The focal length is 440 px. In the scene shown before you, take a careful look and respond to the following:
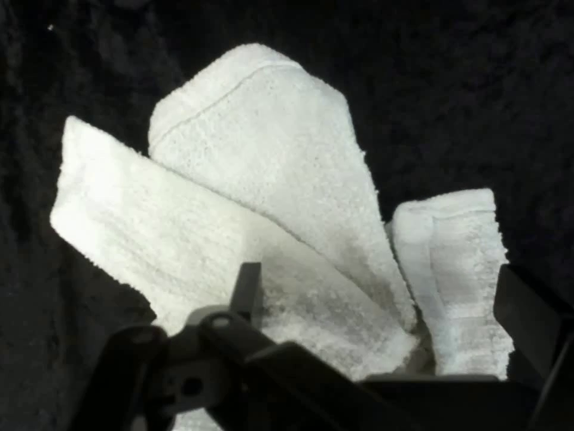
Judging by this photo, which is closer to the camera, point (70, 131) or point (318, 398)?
point (318, 398)

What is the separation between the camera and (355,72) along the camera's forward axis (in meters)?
0.204

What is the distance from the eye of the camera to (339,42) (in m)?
0.203

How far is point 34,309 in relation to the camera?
226 mm

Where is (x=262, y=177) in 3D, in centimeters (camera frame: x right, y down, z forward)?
(-1.0, -1.5, 17.0)

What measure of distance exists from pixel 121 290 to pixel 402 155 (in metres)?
0.154

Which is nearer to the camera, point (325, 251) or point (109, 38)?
point (325, 251)

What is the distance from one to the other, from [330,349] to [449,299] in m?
0.051

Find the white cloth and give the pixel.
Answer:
(272,132)

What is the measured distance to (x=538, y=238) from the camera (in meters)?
0.210

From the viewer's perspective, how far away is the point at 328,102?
0.549 ft

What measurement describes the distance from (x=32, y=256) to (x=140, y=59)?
11.1 cm

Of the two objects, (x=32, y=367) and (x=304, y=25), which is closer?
(x=304, y=25)

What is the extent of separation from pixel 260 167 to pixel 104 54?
101mm

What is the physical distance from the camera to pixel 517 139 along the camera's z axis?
0.204 metres

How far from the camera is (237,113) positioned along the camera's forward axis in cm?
17.2

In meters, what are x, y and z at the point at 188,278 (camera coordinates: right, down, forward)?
(-0.039, 0.025, 0.174)

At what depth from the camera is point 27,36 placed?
0.683ft
